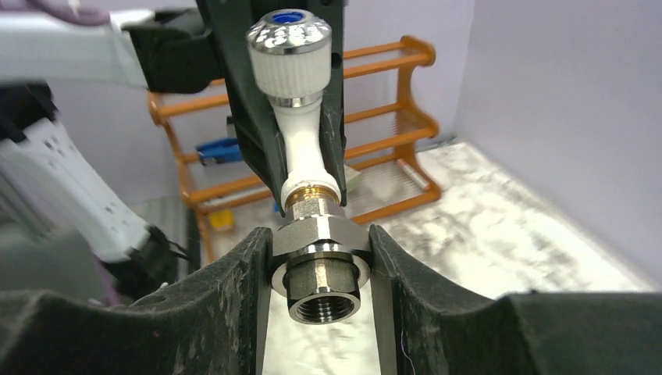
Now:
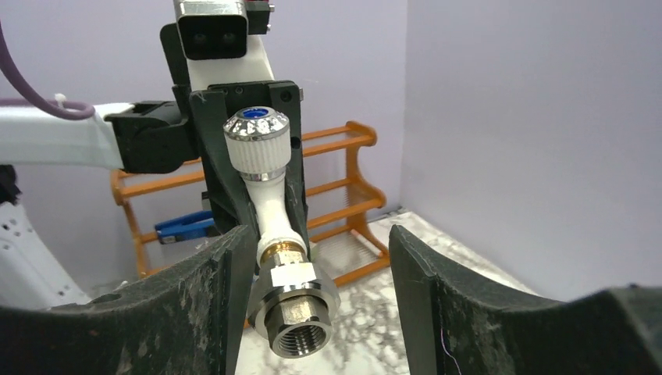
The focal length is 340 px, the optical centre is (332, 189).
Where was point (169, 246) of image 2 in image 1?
[210, 168]
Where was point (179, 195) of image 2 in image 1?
[220, 116]
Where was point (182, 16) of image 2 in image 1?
moved
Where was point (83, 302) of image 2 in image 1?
[129, 220]
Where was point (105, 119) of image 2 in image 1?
[123, 29]
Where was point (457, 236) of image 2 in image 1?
[515, 171]
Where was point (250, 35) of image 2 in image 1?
out of view
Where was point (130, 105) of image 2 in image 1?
[150, 12]
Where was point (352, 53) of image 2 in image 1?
out of view
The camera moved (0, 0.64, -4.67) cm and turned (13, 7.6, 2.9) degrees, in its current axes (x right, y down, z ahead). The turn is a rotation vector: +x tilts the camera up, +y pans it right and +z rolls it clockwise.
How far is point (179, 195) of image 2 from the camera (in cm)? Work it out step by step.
In image 1: (220, 116)
Lens distortion: small
Without the rotation = (220, 116) rotated by (-13, -7.6, -2.9) degrees = (169, 200)
Disparity in x = 169 - 179 = -10 px
Pixels from centre = 169 - 332 = -163 px
Depth = (focal length * move right - pixels from centre * move ahead) / disparity = (340 * 0 - (-163) * (-4.67)) / (-10) = (0 - 761.21) / (-10) = -761.21 / (-10) = 76.1 cm
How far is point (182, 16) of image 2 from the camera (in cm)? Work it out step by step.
In image 1: it moved, so can't triangulate
Estimated depth: about 19.7 cm
